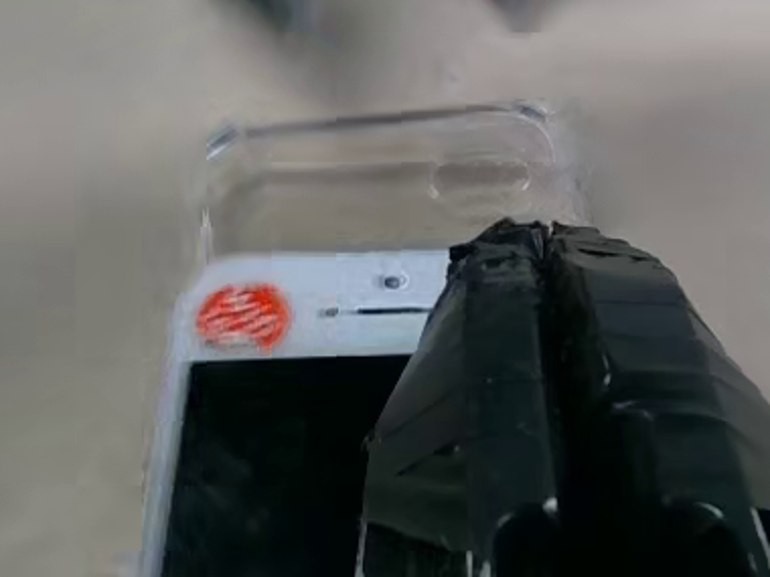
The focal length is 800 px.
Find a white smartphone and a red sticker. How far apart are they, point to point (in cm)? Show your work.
White smartphone: pixel (292, 347), depth ≈ 10.8 cm
Red sticker: pixel (238, 314), depth ≈ 11.1 cm
Difference in the image plane ≈ 0.9 cm
Depth difference = 11.1 - 10.8 = 0.3 cm
Total distance = √(difference in the image plane² + depth difference²) = √(0.9² + 0.3²) = 0.9 cm
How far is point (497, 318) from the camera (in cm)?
7.0
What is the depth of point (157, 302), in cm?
12.2
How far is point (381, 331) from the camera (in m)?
0.109
